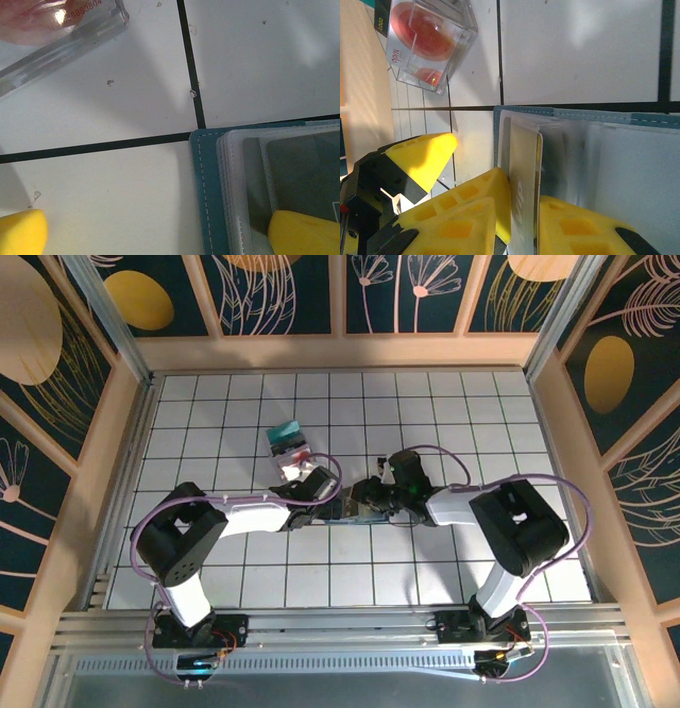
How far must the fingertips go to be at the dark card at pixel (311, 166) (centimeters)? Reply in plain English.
The distance separating the dark card at pixel (311, 166) from the fingertips is 7.0 cm.
